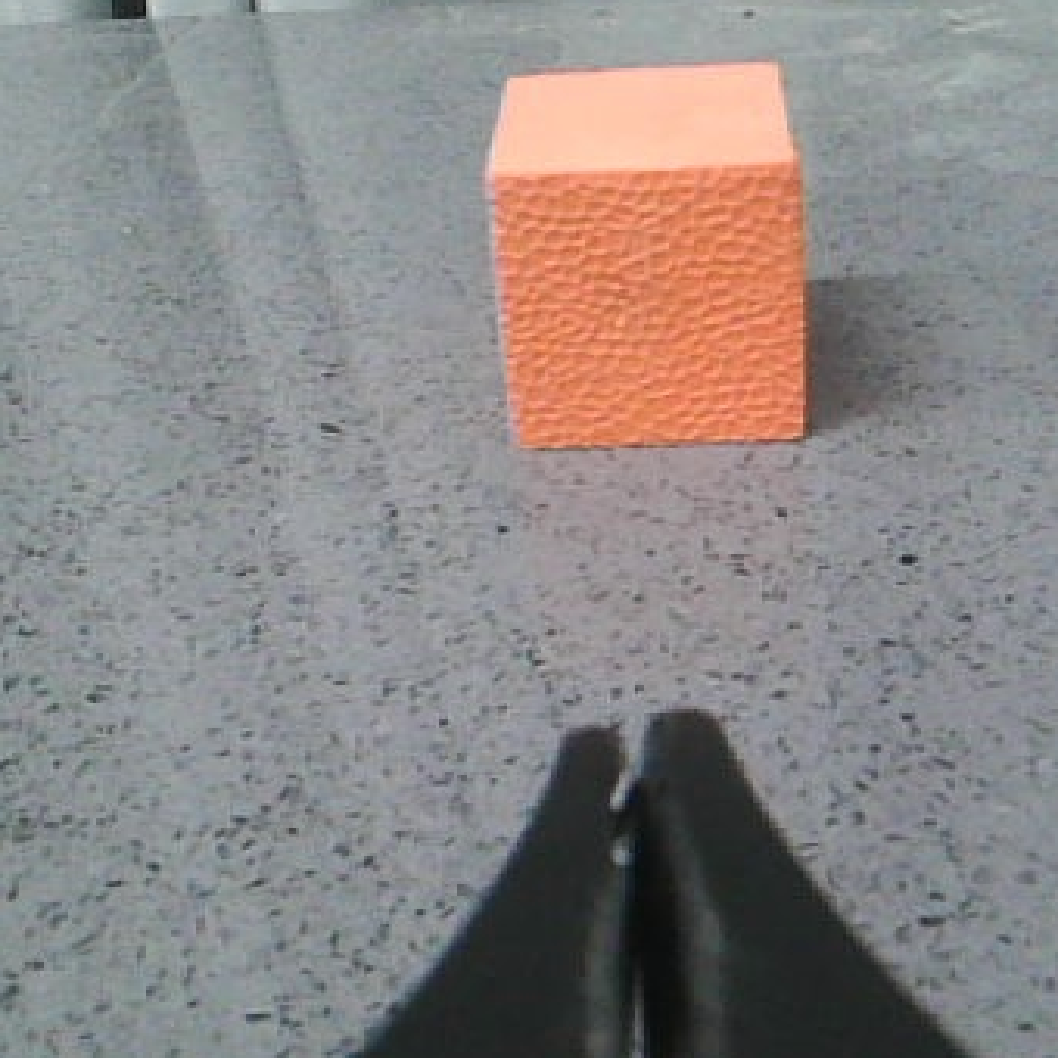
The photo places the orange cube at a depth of 293mm.
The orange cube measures 58mm across.
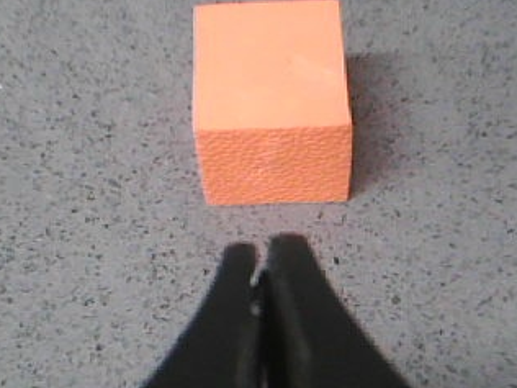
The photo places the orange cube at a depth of 298mm.
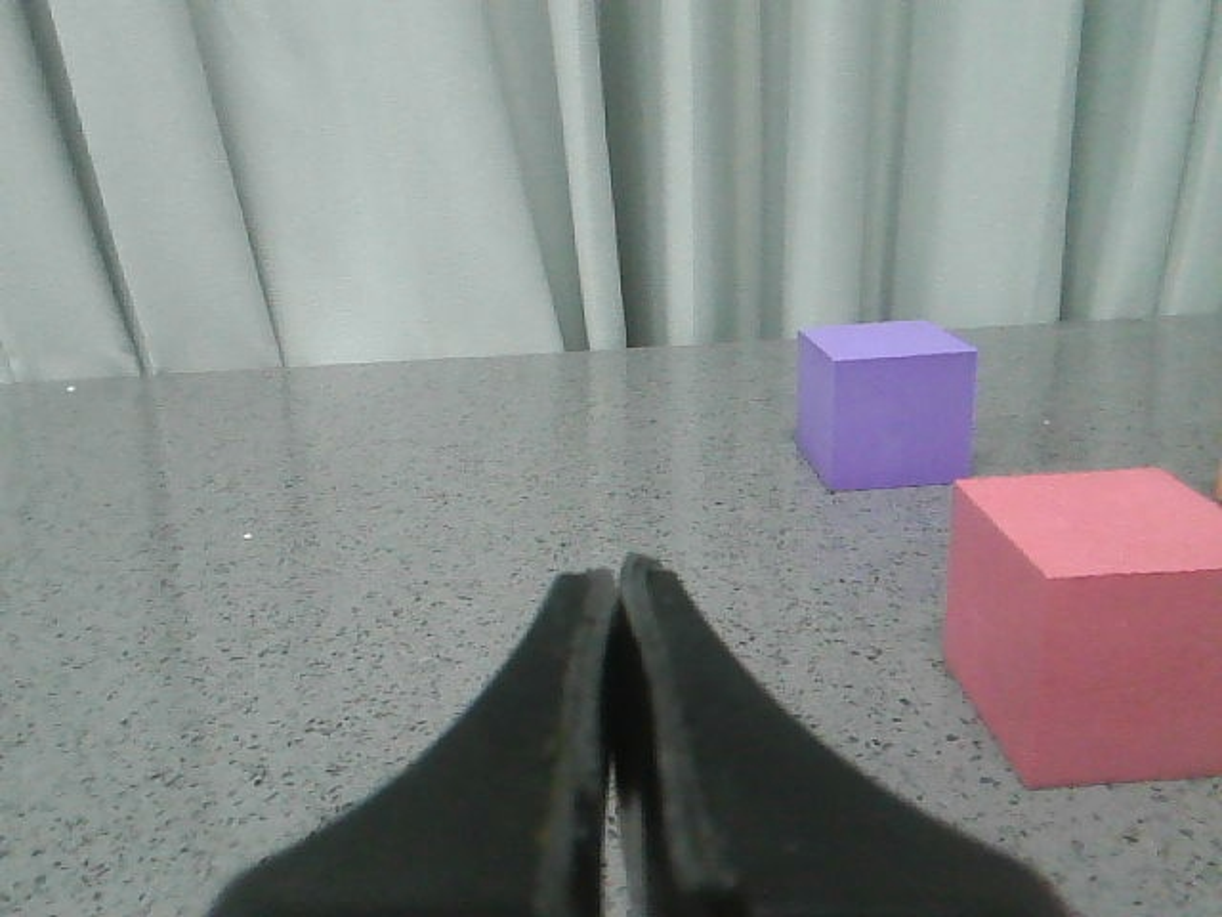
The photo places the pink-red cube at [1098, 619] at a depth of 217mm.
